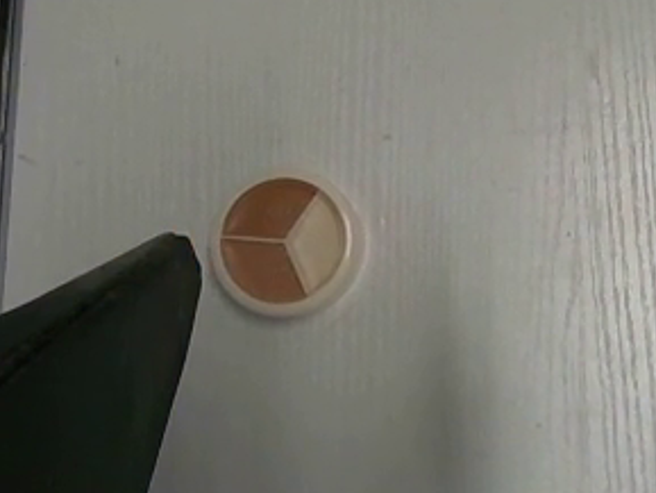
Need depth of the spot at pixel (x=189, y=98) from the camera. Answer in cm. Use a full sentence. From the viewpoint of this photo, the spot at pixel (x=189, y=98) is 32.7 centimetres away.
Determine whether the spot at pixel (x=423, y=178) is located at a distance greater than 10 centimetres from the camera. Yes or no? Yes.
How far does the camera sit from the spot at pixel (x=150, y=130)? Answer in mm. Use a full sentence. From the viewpoint of this photo, the spot at pixel (x=150, y=130) is 328 millimetres away.
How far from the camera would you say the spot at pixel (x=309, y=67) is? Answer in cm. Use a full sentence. The spot at pixel (x=309, y=67) is at a depth of 32.1 centimetres.
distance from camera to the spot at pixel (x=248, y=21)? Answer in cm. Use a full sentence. From where the picture was taken, the spot at pixel (x=248, y=21) is about 32.7 centimetres away.
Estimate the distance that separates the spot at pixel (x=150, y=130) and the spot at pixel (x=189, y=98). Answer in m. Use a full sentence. Measured point to point, the spot at pixel (x=150, y=130) and the spot at pixel (x=189, y=98) are 0.018 metres apart.
